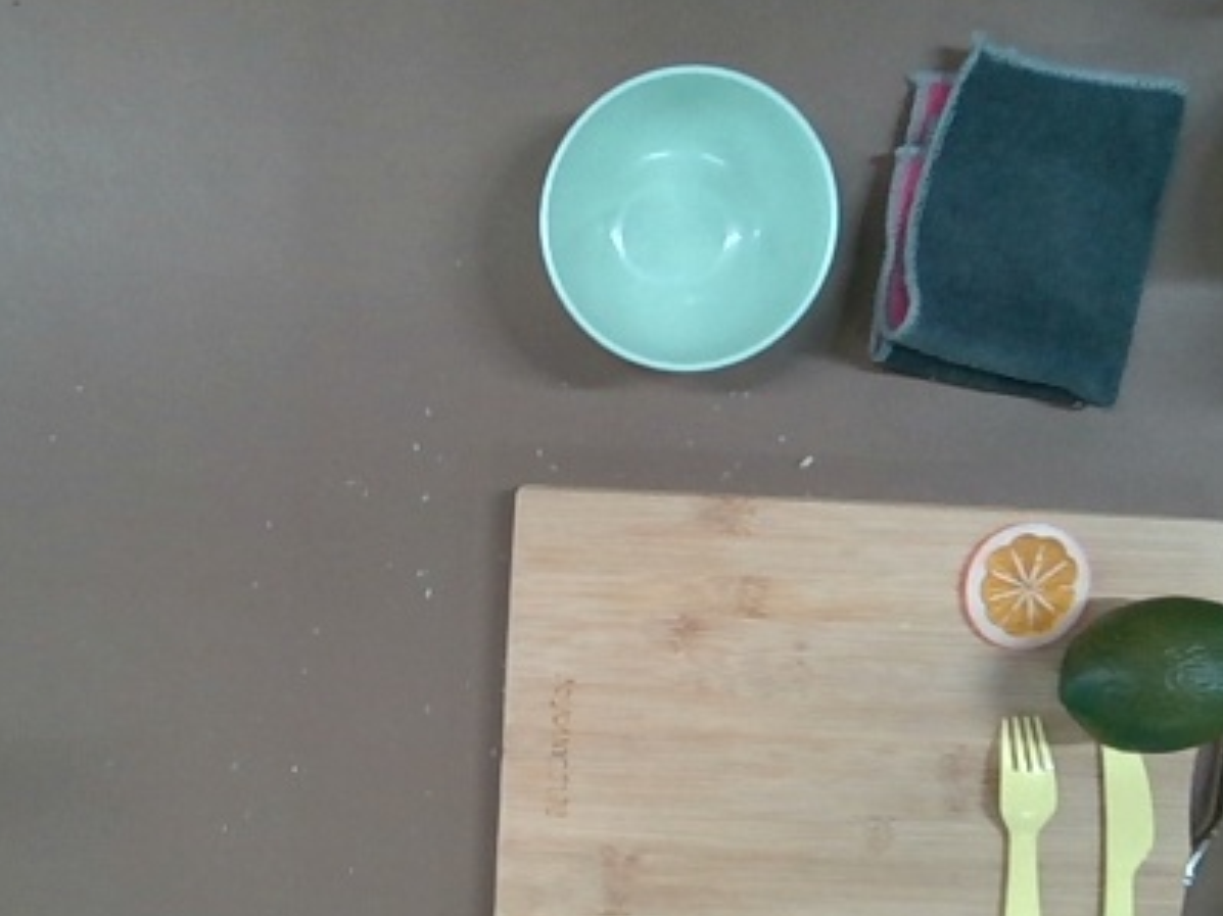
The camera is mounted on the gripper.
> To grasp the orange slice, what opening width is needed (meters)?
0.056 m.
> To grasp the green bowl, what opening width is needed (meters)?
0.118 m.
